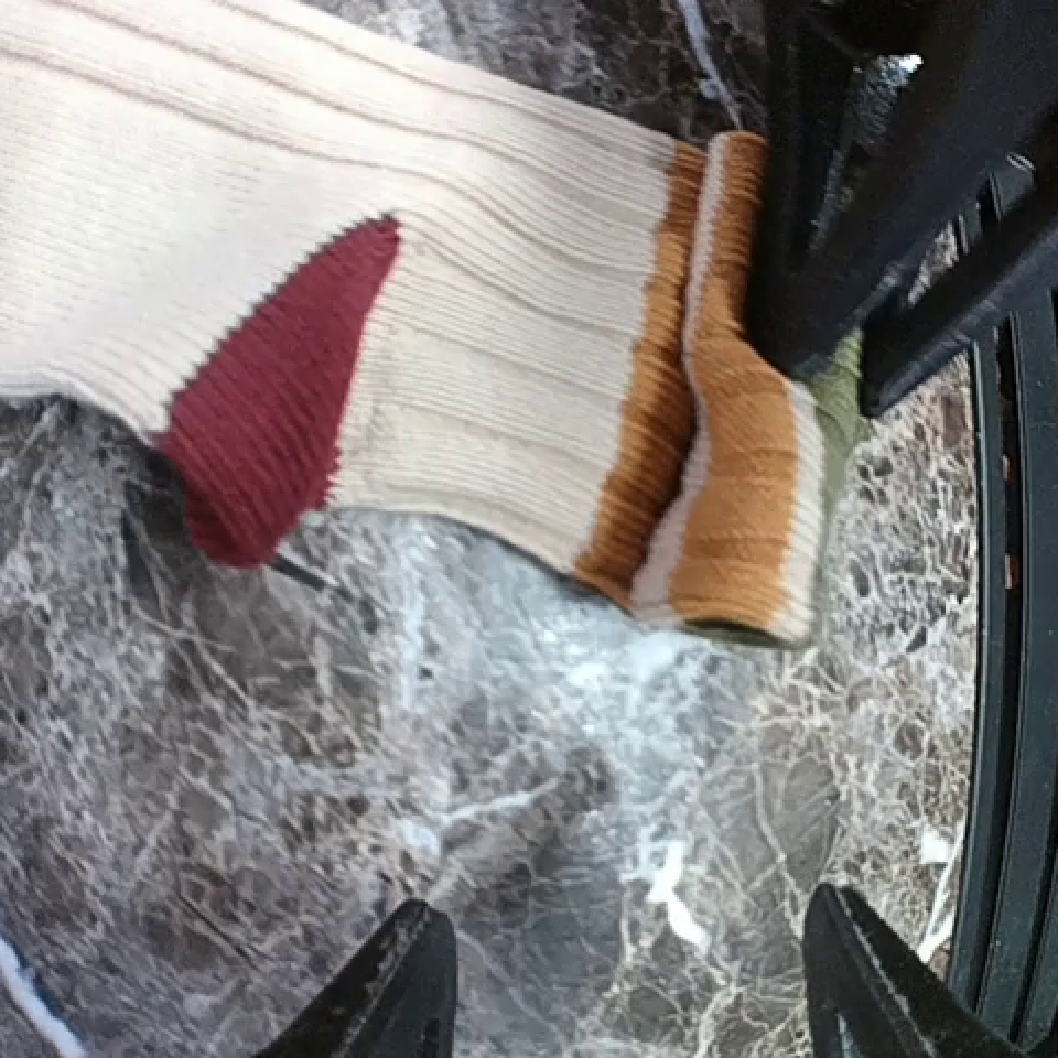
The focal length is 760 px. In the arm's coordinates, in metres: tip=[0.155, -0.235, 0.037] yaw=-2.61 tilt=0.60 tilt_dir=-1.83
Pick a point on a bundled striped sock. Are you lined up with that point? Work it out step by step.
Bundled striped sock: pixel (360, 270)
Where the gripper would land if lowered straight down: (556, 857)
Gap right in the picture: about -0.030 m
Gap up in the picture: about 0.091 m
Picture right, in the arm's axes = (cos(yaw), sin(yaw)) = (cos(-2.61), sin(-2.61)) = (-0.862, -0.507)
Picture up, in the arm's axes = (-sin(yaw), cos(yaw)) = (0.507, -0.862)
Move = gap right * picture right + gap up * picture up = -0.030 * (-0.862, -0.507) + 0.091 * (0.507, -0.862) = (0.072, -0.063) m
New position = tip + move = (0.155, -0.235) + (0.072, -0.063) = (0.227, -0.298) m
Length of the move = sqrt(0.072^2 + (-0.063)^2) = 0.096 m
Lined up (within 0.02 m)? 0.096 >= 0.02, so no
